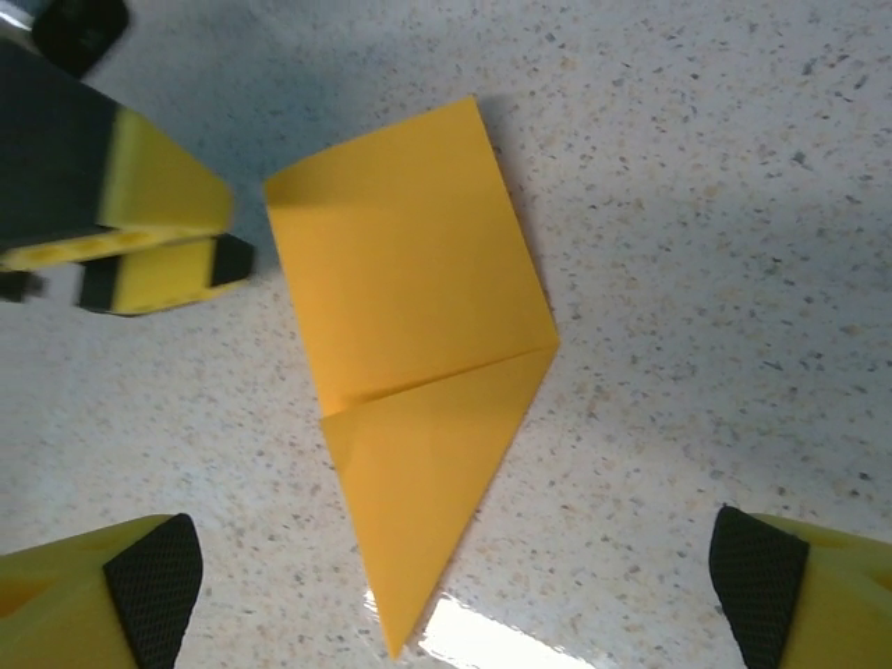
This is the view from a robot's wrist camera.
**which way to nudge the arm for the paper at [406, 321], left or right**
left

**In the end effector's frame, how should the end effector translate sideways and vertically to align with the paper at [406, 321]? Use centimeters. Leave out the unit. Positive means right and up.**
(-1.9, -2.1)

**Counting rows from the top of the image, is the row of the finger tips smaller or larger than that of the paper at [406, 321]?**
larger

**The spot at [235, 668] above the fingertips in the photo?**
no

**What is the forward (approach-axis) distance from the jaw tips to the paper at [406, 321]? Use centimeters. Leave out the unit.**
13.8

